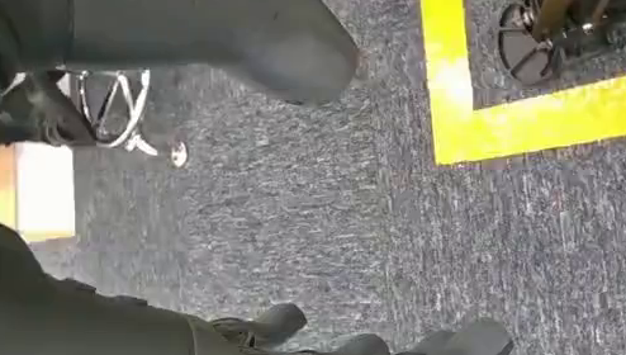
camera range to the surface at <593, 132> (centimetres)	54.8
the surface at <581, 280> distance from lens (centimetres)	54.7
closer one (the surface at <99, 173>, the surface at <482, 184>)	surface at <482, 184>
the surface at <356, 143> camera distance (centimetres)	77.4
farther item, the surface at <271, 240> vs the surface at <122, 165>	surface at <122, 165>
true distance the surface at <356, 143> to the surface at <593, 132> (centimetres)	32.1
Distance (the surface at <581, 280>, the surface at <271, 240>) (centimetres)	48.7
